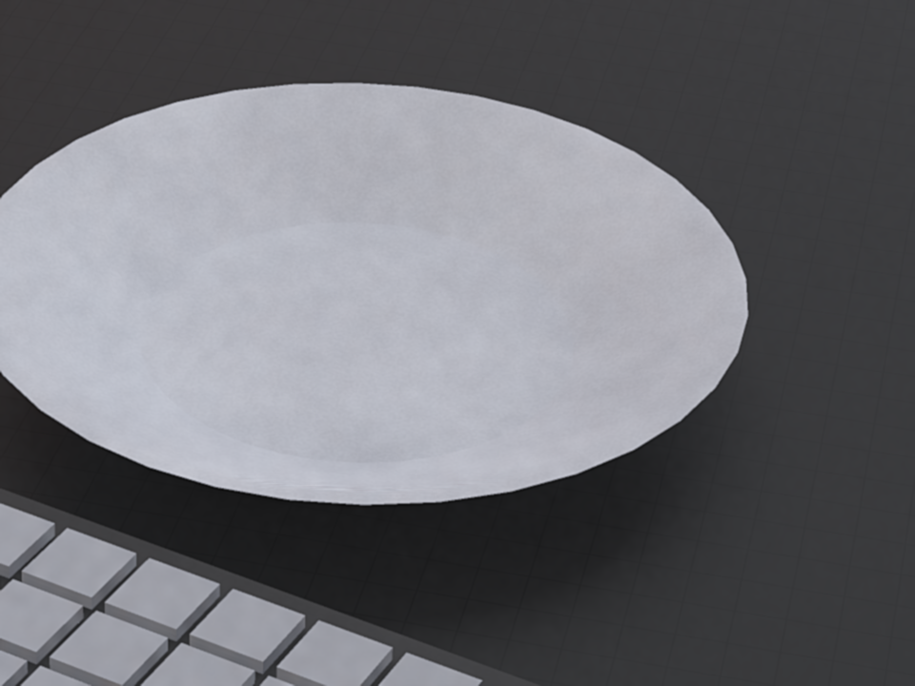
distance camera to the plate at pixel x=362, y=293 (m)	0.705
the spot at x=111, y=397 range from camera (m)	0.652
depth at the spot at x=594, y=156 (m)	0.731
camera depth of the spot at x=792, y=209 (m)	0.753
